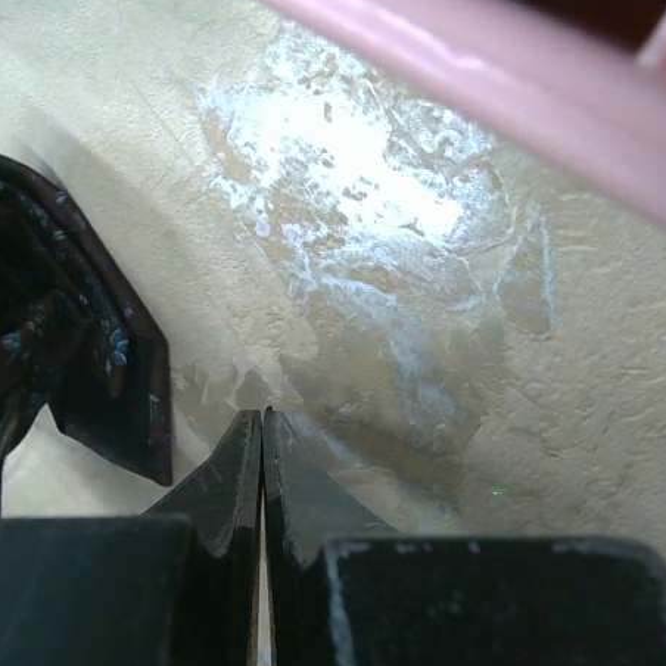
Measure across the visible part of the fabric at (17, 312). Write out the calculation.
True span ≈ 8.8 cm
Edge pixels: (17, 162), (17, 441)
Span in the image = 441 - 162 = 279 px
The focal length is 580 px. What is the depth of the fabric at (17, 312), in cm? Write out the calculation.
Distance = focal length × true span / span in the image = 580 × 8.8 / 279 = 18.3 cm
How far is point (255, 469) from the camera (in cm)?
10.6
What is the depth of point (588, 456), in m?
0.117
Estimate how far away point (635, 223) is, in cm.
10.0
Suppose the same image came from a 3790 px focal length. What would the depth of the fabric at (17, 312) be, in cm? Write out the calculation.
Distance = focal length × true span / span in the image = 3790 × 8.8 / 279 = 119.5 cm
